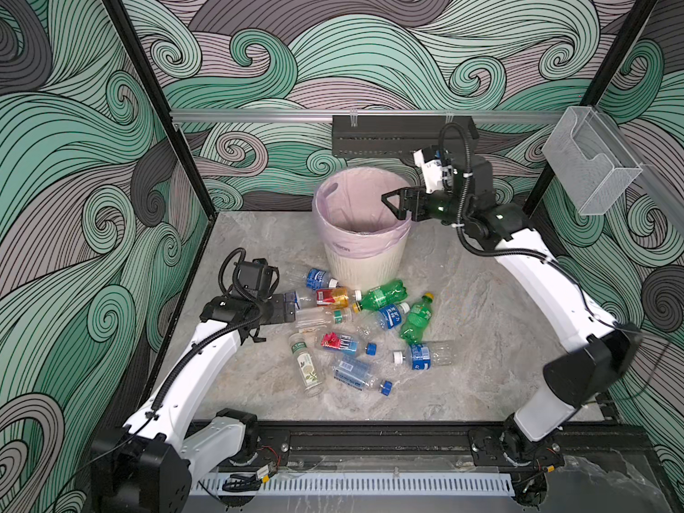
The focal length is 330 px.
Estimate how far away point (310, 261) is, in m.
1.098
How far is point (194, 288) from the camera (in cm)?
101.9
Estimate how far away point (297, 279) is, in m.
0.993
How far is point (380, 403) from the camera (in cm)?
81.7
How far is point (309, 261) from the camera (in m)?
1.099
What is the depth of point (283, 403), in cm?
81.7
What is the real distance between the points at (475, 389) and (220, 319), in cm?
65.0
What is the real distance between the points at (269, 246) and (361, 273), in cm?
38.8
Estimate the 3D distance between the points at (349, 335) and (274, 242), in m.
0.455
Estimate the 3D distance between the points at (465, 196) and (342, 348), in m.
0.510
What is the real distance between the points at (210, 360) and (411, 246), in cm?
79.0
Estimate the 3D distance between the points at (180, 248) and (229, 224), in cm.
18.5
